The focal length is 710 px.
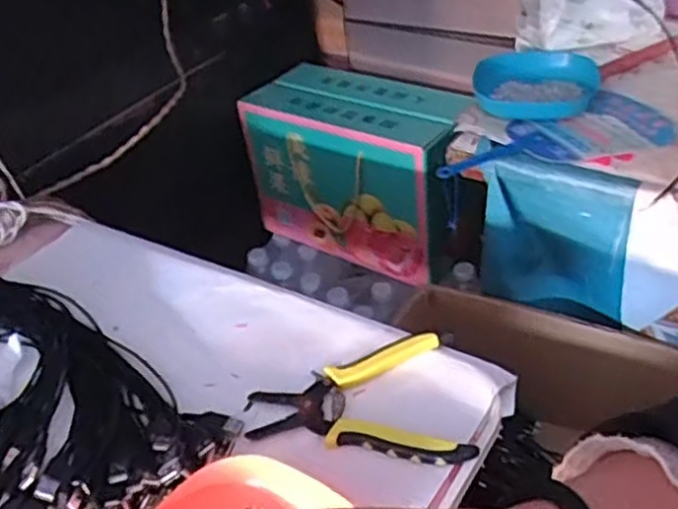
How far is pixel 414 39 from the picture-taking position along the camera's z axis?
0.99 metres

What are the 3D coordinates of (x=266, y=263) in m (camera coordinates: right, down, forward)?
(-0.116, 0.015, 1.145)

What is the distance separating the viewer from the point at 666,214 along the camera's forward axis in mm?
651

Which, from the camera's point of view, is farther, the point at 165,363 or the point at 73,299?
the point at 73,299

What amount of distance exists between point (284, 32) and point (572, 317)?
1.944 feet

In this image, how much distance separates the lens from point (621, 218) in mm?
678

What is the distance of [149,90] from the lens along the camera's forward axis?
35.29 inches

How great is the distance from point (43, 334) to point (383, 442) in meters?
0.31

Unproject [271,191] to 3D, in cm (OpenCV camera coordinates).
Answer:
(-10.6, -9.8, 112.2)

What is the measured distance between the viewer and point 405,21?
1.04 meters

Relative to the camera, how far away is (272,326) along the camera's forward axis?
0.60 metres

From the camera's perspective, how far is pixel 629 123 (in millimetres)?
743

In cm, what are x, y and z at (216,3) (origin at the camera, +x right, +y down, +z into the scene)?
(-16.6, -34.0, 96.8)

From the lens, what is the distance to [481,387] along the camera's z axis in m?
0.52

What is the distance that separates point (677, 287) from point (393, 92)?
1.585 feet

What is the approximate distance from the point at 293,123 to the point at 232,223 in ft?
0.74

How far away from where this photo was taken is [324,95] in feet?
3.42

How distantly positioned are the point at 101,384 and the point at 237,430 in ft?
0.41

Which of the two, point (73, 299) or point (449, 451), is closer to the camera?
point (449, 451)

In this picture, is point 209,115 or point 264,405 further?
point 209,115

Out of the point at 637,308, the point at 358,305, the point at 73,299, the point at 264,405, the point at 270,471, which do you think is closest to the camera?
the point at 270,471

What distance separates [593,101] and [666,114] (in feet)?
0.26

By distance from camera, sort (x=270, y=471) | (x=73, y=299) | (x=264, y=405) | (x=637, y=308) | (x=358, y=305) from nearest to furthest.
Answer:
(x=270, y=471) < (x=264, y=405) < (x=73, y=299) < (x=637, y=308) < (x=358, y=305)
